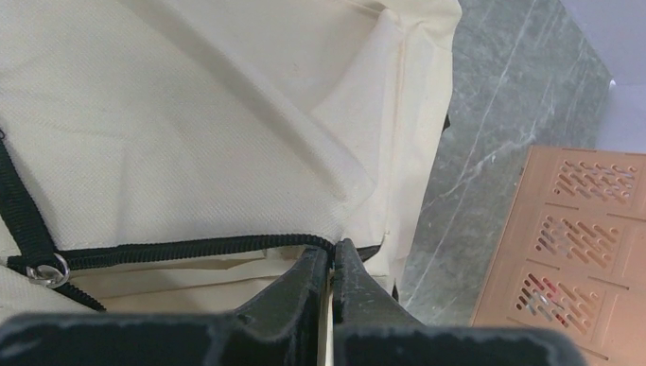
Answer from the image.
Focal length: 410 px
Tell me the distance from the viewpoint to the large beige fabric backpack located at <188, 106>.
21.0 cm
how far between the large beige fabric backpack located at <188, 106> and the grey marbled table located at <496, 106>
41.0 cm
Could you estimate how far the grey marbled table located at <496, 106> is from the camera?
50.0 cm
